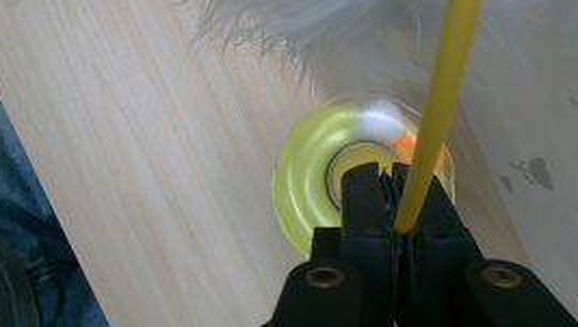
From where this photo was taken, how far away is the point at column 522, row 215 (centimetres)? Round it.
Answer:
Roughly 27 centimetres.
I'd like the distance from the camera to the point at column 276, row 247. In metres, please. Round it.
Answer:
It's 0.32 metres away.
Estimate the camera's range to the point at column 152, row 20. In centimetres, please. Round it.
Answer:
Looks like 33 centimetres.
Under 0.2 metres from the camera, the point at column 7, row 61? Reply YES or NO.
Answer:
NO.
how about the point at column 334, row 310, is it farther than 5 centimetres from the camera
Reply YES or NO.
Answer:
YES.
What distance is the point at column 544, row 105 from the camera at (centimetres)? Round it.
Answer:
The point at column 544, row 105 sits about 19 centimetres away.
